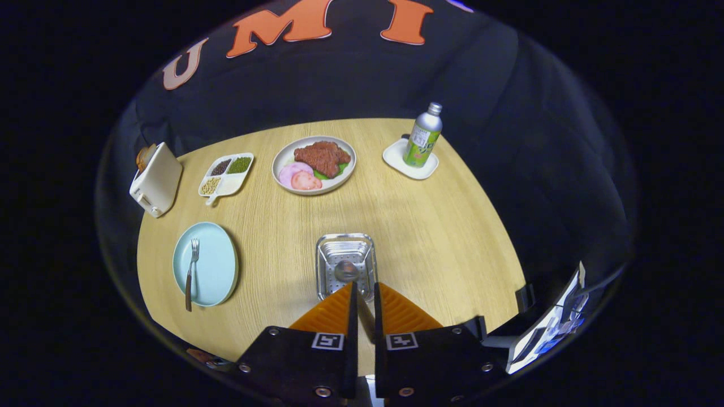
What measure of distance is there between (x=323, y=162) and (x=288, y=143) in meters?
0.204

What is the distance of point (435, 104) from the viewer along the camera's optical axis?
302mm

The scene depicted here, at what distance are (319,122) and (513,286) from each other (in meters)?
0.815

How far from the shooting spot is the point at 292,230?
338mm

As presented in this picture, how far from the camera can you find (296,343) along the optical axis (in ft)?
0.183

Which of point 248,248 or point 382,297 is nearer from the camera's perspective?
point 382,297

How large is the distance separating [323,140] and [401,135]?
0.818ft

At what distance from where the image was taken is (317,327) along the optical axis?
7.7 centimetres

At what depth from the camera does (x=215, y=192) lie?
352mm

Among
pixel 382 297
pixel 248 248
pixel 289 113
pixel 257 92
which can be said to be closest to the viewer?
pixel 382 297

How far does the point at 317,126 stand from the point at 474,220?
0.589 m

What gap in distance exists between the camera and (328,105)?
22.29 inches

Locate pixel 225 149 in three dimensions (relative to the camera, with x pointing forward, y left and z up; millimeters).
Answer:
(484, 506, 252)

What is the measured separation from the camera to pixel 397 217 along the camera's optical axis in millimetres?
369

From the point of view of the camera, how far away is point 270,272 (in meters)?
0.287

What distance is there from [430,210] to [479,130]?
64.0cm

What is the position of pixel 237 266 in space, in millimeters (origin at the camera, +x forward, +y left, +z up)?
(266, 239, -118)

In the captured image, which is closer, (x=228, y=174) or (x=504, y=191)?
(x=228, y=174)

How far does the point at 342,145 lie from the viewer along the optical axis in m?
0.460

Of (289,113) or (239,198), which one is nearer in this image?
(239,198)

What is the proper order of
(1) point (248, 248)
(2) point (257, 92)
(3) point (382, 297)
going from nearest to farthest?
(3) point (382, 297) < (1) point (248, 248) < (2) point (257, 92)

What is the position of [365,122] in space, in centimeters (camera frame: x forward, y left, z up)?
(59.4, 0.5, 36.0)

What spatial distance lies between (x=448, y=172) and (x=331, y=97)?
1.632 ft
